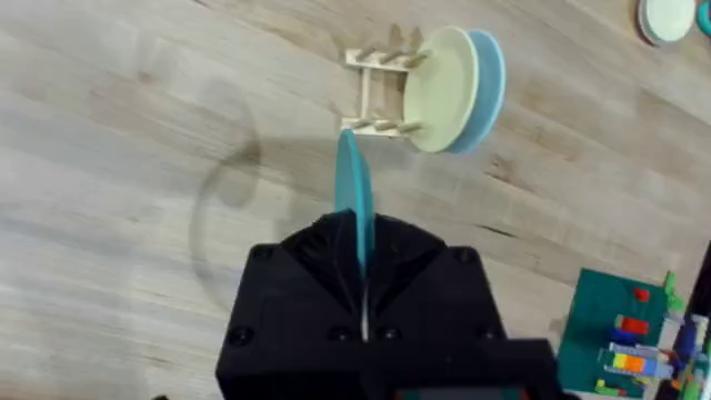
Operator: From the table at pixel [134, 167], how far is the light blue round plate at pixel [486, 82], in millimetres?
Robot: 323
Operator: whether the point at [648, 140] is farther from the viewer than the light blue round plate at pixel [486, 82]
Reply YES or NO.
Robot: YES.
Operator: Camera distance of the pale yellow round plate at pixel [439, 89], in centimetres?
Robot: 37.5
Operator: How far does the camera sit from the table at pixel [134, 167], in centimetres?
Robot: 37.3
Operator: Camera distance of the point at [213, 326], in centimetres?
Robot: 40.5
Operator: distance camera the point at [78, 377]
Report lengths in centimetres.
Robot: 37.6
